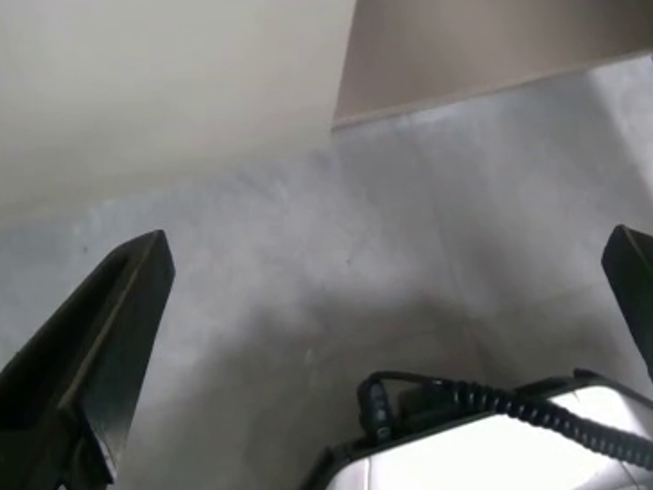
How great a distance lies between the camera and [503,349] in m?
0.70

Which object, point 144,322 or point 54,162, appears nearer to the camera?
point 144,322

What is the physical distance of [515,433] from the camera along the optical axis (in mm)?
451

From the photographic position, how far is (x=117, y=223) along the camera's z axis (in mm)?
686

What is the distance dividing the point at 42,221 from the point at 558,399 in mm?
577

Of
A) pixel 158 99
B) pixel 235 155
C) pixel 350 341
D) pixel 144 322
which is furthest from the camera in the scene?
pixel 350 341

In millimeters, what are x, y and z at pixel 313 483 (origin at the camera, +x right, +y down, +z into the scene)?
(-10, 188, 452)

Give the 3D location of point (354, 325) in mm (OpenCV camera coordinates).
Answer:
(34, 96, 693)

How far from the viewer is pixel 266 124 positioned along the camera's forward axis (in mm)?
497

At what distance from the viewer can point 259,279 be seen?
691 mm

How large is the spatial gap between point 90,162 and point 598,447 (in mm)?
458

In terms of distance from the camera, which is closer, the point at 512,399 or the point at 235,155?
the point at 512,399

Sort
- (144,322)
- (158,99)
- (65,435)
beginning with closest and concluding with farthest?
1. (65,435)
2. (144,322)
3. (158,99)

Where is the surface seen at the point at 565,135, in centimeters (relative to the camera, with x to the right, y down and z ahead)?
(30.4, -13.9, 73.7)

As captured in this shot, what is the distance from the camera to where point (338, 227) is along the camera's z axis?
2.314 feet

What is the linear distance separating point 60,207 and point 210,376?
248mm

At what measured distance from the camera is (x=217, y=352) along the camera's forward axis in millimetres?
678

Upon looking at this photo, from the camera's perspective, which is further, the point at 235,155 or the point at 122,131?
the point at 235,155

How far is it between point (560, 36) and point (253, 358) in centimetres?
48.1

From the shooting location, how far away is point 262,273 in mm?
692

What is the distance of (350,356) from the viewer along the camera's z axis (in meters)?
0.69

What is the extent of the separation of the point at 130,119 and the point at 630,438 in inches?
17.77

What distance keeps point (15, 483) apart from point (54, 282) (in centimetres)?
65.7
